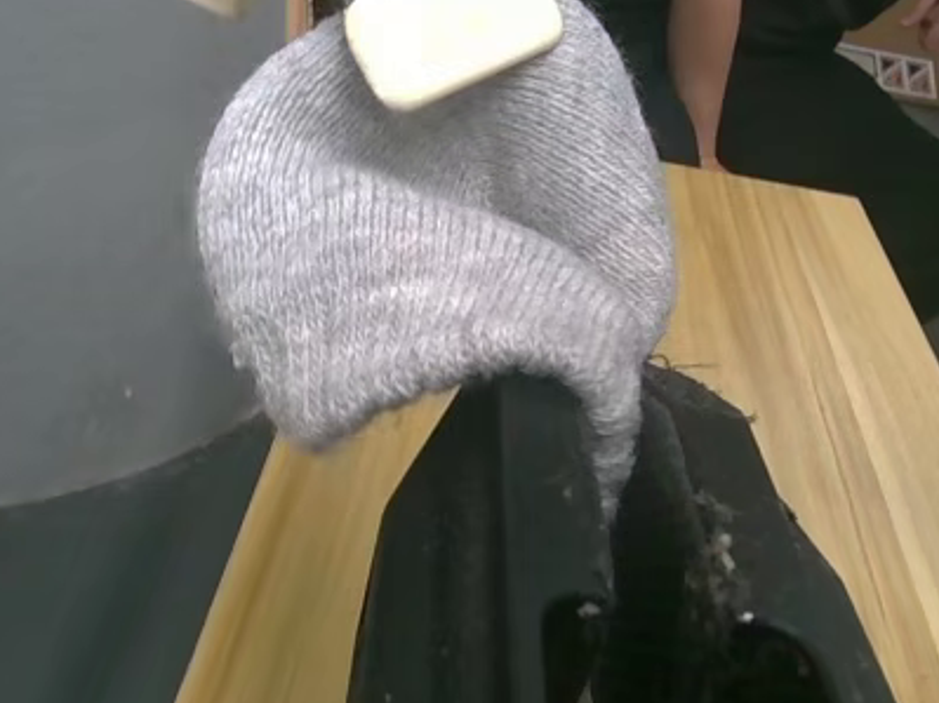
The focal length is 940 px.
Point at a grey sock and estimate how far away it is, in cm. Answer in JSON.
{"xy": [398, 255], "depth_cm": 7.8}
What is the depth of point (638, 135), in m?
0.10
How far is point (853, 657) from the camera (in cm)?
6.2
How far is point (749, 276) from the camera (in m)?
0.43
